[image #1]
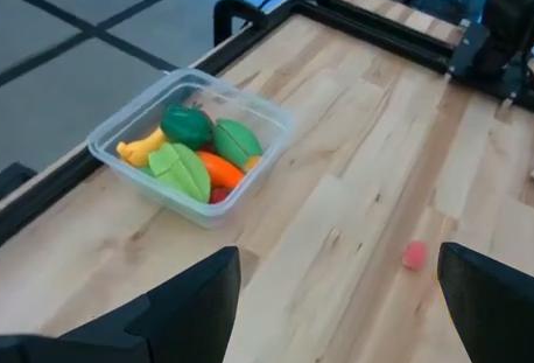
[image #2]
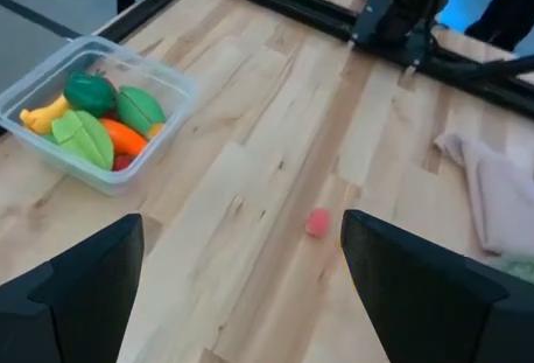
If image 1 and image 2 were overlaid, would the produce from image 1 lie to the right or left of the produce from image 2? Right
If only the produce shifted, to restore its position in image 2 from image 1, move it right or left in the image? Left
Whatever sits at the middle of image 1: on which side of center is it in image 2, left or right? Left
